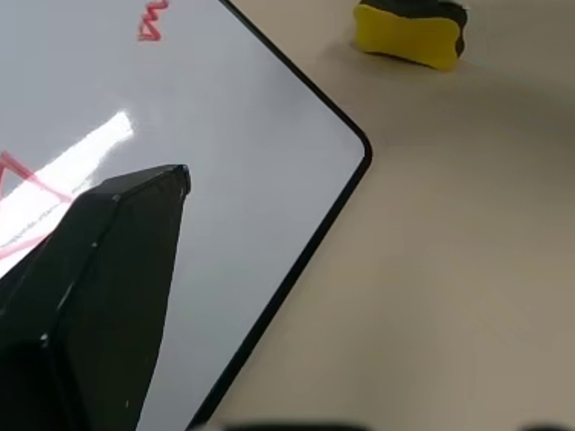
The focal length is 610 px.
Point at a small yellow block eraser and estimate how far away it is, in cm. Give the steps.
Pixel: (412, 31)
Edge pixels: (354, 20), (462, 38)
Size in the image = √((462 − 354)² + (38 − 20)²) = 109 px
Physical size ≈ 6.7 cm
Distance from the camera = focal length × physical size ÷ size in the image = 610 × 6.7 ÷ 109 = 37.5 cm
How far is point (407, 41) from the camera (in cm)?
36.2
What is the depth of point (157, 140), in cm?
22.3
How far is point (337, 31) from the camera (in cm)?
39.8
